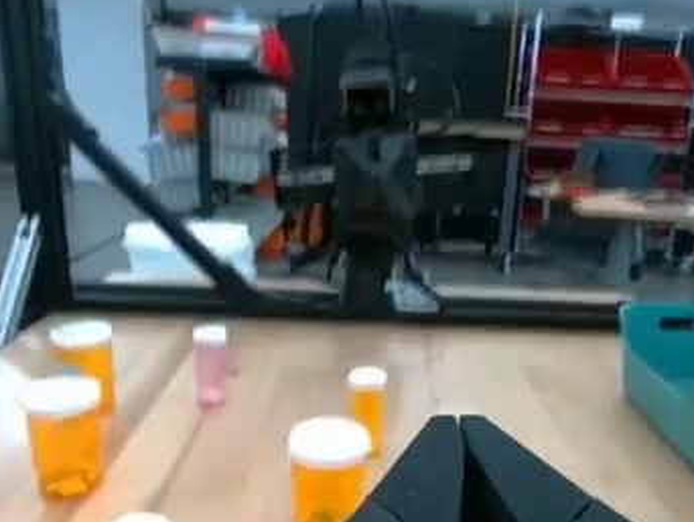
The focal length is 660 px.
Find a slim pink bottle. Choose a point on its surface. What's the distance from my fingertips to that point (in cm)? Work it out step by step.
Where the fingertips would meet: pixel (455, 439), depth ≈ 10.9 cm
Slim pink bottle: pixel (210, 334), depth ≈ 53.8 cm
Forward = object depth - fingertip depth = 53.8 - 10.9 = 42.9 cm
Right of the fingertips ≈ -15.9 cm
Down from the fingertips ≈ -1.3 cm
Straight-line distance = sqrt(forward^2 + right^2 + down^2) = sqrt(42.9^2 + (-15.9)^2 + (-1.3)^2) = 45.8 cm
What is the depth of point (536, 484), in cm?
7.9
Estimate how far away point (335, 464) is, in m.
0.349
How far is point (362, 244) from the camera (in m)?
0.740
